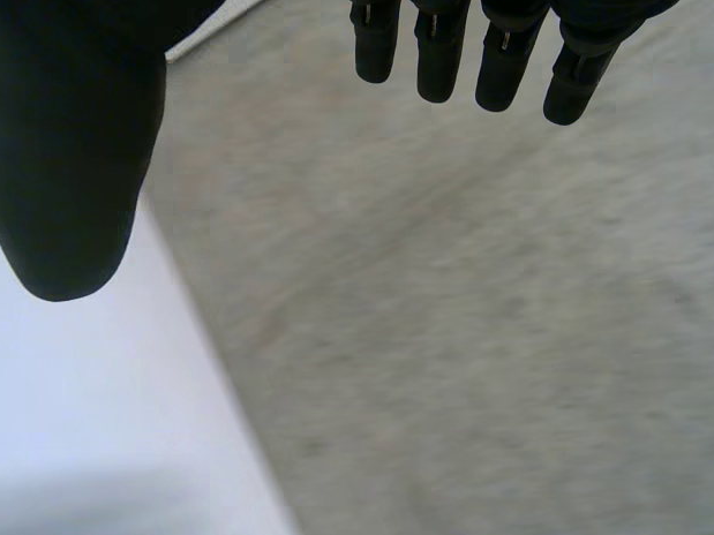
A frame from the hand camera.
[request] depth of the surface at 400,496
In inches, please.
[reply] roughly 22.1 inches
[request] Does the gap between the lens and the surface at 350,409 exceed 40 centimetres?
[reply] yes
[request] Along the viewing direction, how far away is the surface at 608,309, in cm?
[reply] roughly 57.4 centimetres
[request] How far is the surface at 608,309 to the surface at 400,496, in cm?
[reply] roughly 35.0 centimetres
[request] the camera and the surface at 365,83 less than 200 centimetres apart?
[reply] yes
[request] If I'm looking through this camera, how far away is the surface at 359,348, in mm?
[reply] roughly 634 millimetres
